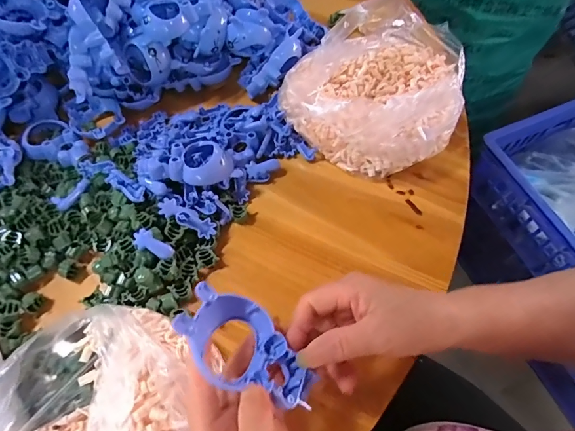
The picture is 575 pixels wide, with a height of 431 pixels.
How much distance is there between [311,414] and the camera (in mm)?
308

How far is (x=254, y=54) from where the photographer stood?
49.6 cm

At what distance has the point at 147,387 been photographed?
11.19 inches

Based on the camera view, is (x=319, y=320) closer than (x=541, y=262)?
Yes

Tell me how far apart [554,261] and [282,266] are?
2.415 ft

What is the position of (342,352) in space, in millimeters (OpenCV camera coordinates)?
(36, 90, 249)

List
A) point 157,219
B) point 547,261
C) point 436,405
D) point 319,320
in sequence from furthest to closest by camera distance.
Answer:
point 547,261 > point 436,405 > point 157,219 > point 319,320

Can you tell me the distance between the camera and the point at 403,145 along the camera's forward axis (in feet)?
1.28

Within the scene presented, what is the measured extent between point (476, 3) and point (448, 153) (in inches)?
25.87

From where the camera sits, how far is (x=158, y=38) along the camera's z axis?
0.43m

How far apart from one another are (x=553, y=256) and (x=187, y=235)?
0.81 metres

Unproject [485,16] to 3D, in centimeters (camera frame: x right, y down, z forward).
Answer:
(46.7, -47.2, 86.6)

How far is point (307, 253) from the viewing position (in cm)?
37.9

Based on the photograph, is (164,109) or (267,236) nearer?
(267,236)

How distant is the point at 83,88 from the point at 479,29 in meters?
0.90

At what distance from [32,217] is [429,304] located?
15.06 inches

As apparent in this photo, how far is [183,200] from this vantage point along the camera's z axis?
15.15 inches

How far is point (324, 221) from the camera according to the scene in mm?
395

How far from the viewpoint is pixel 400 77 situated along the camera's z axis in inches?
18.10

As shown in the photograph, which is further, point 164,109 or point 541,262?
point 541,262

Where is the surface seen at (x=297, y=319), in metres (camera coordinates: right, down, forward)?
(0.007, 0.074, 0.271)

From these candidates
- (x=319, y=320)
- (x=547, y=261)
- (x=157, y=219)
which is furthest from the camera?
(x=547, y=261)

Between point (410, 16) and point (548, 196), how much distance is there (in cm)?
71.5
